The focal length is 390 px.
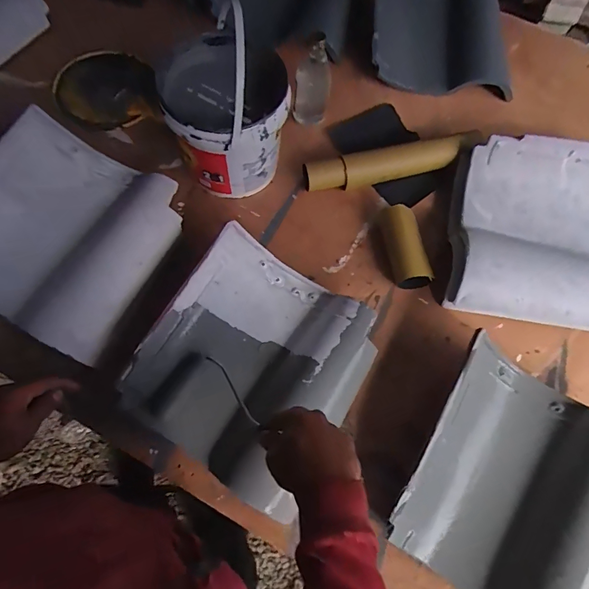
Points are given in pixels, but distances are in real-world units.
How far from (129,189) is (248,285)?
0.924ft

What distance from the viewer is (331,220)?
70.9 centimetres

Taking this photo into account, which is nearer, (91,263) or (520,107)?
(91,263)

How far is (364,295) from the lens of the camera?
67.7 centimetres

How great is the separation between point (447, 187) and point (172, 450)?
64.5 cm

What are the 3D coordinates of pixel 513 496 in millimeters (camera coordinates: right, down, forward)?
(314, 289, 560)

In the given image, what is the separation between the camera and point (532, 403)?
0.60 metres

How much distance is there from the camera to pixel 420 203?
28.49 inches

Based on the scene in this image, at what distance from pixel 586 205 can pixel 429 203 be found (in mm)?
269

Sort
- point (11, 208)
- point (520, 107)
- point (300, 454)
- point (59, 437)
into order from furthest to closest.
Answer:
1. point (59, 437)
2. point (520, 107)
3. point (11, 208)
4. point (300, 454)

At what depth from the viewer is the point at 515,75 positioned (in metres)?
0.84

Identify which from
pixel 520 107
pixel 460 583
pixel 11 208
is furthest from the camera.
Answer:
pixel 520 107

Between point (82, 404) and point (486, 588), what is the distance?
613 mm

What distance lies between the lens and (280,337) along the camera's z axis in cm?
63.2

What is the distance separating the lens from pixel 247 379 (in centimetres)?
58.6

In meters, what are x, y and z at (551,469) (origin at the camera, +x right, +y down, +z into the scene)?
(0.366, 0.250, 0.557)

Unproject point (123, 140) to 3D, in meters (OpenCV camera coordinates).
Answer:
(-0.326, -0.295, 0.748)

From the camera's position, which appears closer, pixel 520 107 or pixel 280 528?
pixel 280 528

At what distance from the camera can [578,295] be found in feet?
2.00

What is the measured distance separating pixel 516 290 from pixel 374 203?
11.02 inches

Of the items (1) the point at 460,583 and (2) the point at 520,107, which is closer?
(1) the point at 460,583

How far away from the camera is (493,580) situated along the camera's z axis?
1.699 ft

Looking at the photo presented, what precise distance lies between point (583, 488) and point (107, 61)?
1.10 meters
